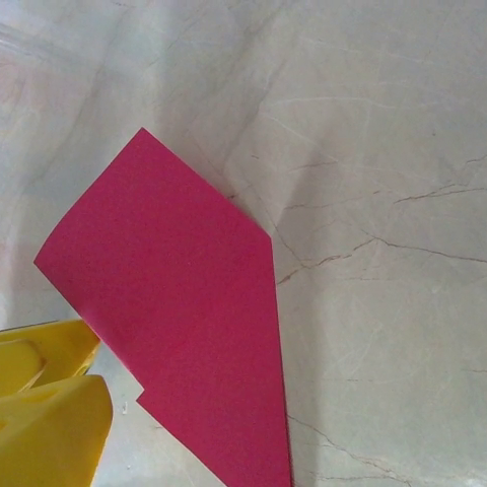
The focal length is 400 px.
Input: how far ahead of the gripper tips is the paper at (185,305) along its axis
Answer in metres. Return JSON.
Output: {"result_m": 0.091}
Input: With respect to the gripper, is the paper located on the left or on the right? Return JSON.
Output: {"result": "left"}
